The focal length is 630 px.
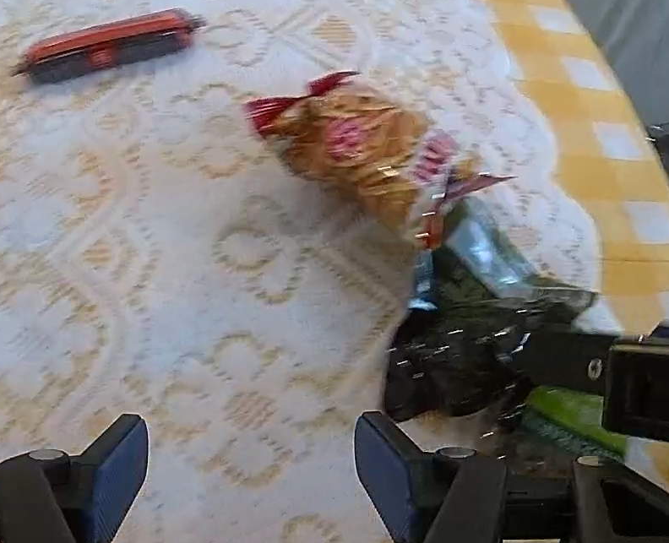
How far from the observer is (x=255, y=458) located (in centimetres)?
21.8

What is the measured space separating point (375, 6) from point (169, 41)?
0.431 ft

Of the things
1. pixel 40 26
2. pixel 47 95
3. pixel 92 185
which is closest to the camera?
pixel 92 185

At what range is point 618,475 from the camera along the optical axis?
0.093 m

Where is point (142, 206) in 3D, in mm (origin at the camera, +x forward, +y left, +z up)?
(265, 83, 29)

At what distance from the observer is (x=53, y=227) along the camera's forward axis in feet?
0.831

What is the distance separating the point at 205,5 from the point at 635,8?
48.1 centimetres

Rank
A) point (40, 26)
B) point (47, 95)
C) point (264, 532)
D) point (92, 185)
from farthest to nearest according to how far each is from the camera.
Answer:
point (40, 26) > point (47, 95) > point (92, 185) > point (264, 532)

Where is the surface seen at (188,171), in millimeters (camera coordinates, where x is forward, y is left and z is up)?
(279, 65, 45)

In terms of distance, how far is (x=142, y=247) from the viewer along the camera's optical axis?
0.254 metres

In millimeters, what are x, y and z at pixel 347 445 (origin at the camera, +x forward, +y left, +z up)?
(226, -6, -63)

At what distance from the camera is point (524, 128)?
1.068ft

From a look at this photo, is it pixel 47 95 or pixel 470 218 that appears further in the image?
pixel 47 95

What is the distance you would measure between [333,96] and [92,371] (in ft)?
0.480

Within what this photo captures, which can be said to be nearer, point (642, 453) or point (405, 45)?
point (642, 453)

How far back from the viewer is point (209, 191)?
0.274 metres

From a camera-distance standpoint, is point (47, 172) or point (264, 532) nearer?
point (264, 532)

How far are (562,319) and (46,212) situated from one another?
0.218 meters

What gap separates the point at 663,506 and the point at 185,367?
0.185m

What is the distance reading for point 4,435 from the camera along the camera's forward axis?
0.674 feet

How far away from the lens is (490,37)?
0.363 metres

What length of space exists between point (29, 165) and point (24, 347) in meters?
0.094

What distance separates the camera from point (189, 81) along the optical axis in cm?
30.8
